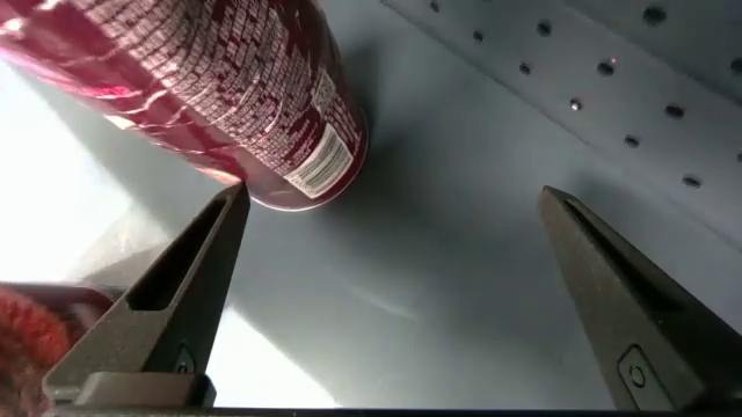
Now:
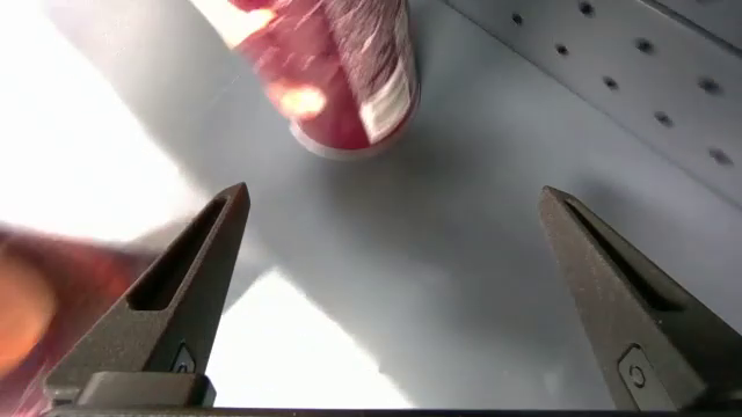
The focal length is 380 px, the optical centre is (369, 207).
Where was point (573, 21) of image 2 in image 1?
[532, 41]
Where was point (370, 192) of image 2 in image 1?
[332, 222]
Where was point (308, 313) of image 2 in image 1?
[271, 351]
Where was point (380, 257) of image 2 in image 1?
[344, 291]
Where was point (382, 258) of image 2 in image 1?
[345, 292]
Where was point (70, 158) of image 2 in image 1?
[28, 192]
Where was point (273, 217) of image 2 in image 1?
hidden
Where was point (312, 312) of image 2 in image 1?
[274, 350]
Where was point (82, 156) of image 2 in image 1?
[41, 190]
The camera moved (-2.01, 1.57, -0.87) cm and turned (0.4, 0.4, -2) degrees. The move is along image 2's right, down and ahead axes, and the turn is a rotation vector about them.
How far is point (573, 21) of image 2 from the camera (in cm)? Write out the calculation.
Match in image 1: (532, 41)
Lens distortion: small
Corrected for the turn = (532, 41) rotated by (-0.4, -0.4, 2) degrees = (534, 50)
Shift in x = 534 - 573 = -39 px
Pixels from centre = 534 - 369 = 165 px
Depth = (focal length * move right - pixels from centre * move ahead) / shift = (380 * (-2.01) - 165 * (-0.87)) / (-39) = (-763.8 - (-143.55)) / (-39) = -620.25 / (-39) = 15.9 cm
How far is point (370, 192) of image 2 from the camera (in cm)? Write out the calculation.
Match in image 1: (332, 222)
Lens distortion: small
Corrected for the turn = (332, 222) rotated by (-0.4, -0.4, 2) degrees = (329, 223)
Shift in x = 329 - 370 = -41 px
Pixels from centre = 329 - 369 = -40 px
Depth = (focal length * move right - pixels from centre * move ahead) / shift = (380 * (-2.01) - (-40) * (-0.87)) / (-41) = (-763.8 - 34.8) / (-41) = -798.6 / (-41) = 19.5 cm
